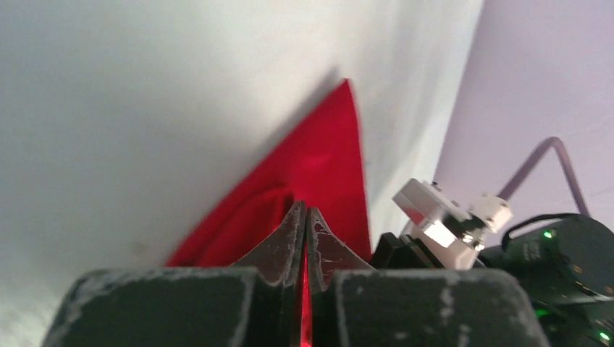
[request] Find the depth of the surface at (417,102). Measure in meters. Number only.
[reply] 0.337
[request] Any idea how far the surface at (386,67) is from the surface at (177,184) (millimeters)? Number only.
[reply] 179
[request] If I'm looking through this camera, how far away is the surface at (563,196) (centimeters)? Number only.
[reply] 57.4
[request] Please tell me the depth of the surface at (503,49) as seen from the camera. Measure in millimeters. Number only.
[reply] 513
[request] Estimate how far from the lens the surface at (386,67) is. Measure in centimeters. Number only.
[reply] 22.9
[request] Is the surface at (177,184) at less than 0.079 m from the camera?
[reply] no
